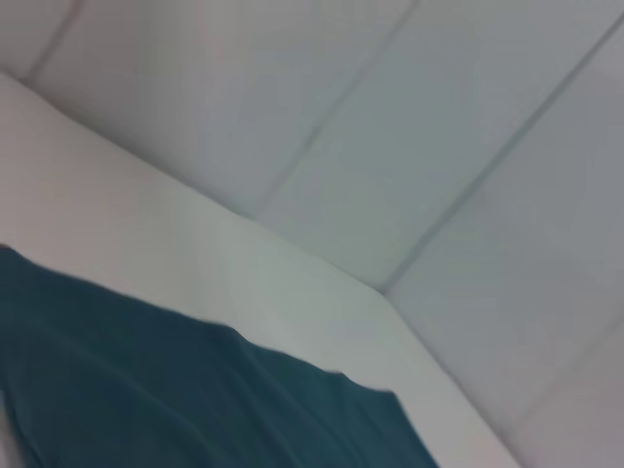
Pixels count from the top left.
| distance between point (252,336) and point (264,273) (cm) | 21 |
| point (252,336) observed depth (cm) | 64 |
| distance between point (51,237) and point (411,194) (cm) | 77 |
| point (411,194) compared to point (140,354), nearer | point (140,354) |
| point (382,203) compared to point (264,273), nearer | point (264,273) |
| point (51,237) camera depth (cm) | 52 |
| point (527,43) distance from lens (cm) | 108 |
